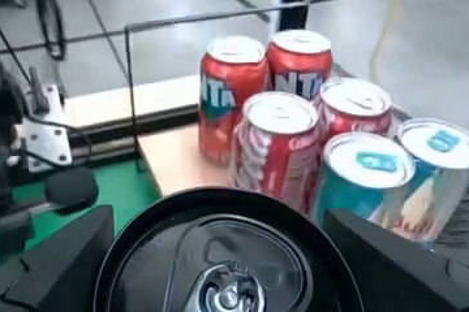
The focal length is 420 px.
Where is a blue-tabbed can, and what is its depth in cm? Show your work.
Location: (366, 172)
Edge pixels: (321, 173), (406, 192)
Apparent size = sqrt((406 - 321)**2 + (192 - 173)**2) = 87 px
True size ~ 5.1 cm
Depth = focal length * true size / apparent size = 420 * 5.1 / 87 = 24.6 cm
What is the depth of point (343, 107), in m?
0.334
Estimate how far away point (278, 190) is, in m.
0.331
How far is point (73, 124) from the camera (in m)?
0.574
